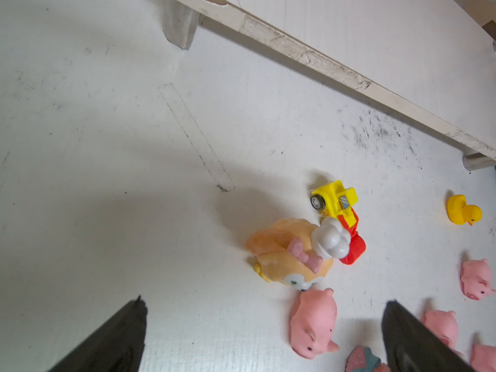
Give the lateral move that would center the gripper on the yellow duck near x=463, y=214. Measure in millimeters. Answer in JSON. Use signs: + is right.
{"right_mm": 268}
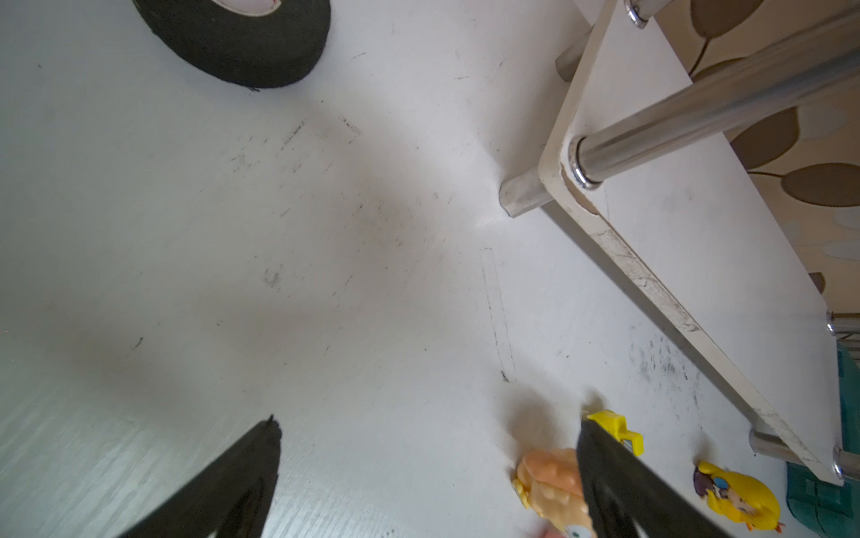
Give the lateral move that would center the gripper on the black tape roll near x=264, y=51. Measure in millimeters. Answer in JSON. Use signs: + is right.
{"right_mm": -80}
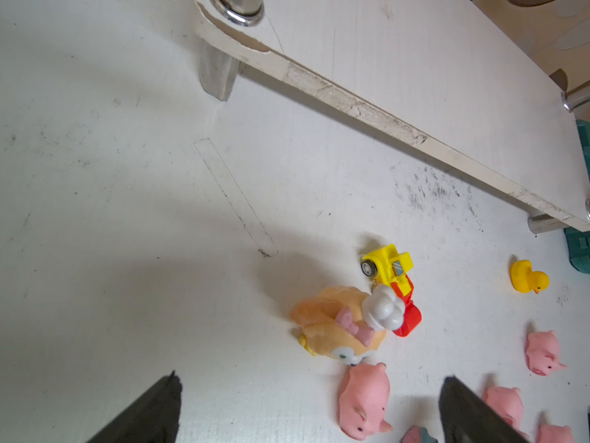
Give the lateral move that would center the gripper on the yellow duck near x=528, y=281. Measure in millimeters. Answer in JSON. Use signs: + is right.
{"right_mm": 267}
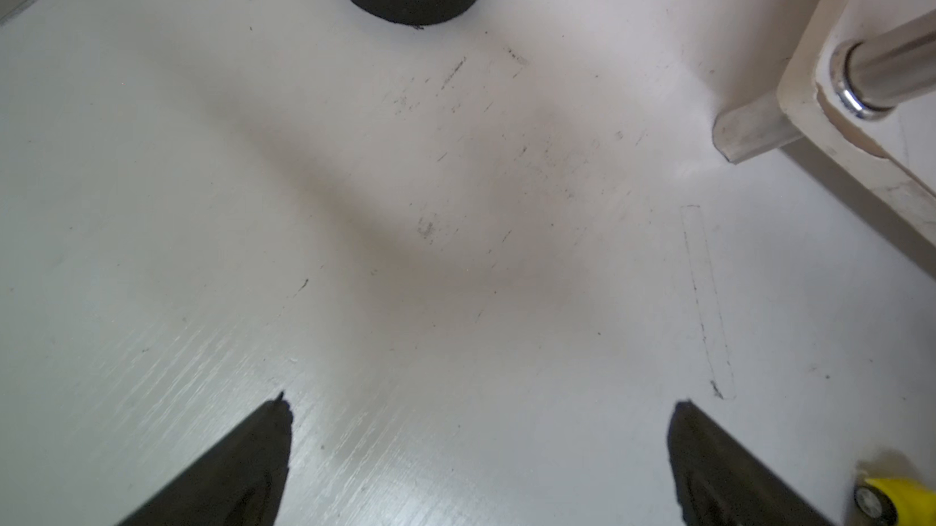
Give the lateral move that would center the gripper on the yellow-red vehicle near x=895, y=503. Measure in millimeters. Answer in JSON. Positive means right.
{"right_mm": 193}
